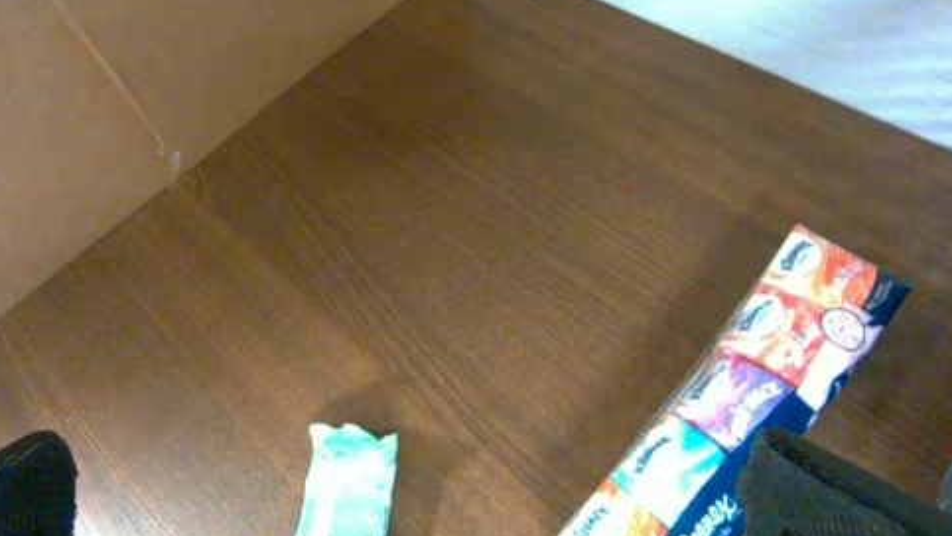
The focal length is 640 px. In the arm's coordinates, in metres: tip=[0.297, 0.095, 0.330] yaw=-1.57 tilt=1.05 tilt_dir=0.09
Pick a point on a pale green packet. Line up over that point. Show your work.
Pale green packet: pixel (341, 533)
Where the gripper would land: below the image
Gap right in the image ≈ -0.099 m
Gap up in the image ≈ 0.041 m
Image right, in the arm's axes = (cos(yaw), sin(yaw)) = (cos(-1.57), sin(-1.57)) = (0.001, -1.000)
Image up, in the arm's axes = (-sin(yaw), cos(yaw)) = (1.000, 0.001)
Move = gap right · image right + gap up · image up = -0.099 · (0.001, -1.000) + 0.041 · (1.000, 0.001) = (0.041, 0.099) m
Target = tip + move = (0.297, 0.095) + (0.041, 0.099) = (0.338, 0.194) m
Length of the move = √(0.041² + 0.099²) = 0.107 m
Already lined up (within 0.02 m)? 0.107 ≥ 0.02, so no
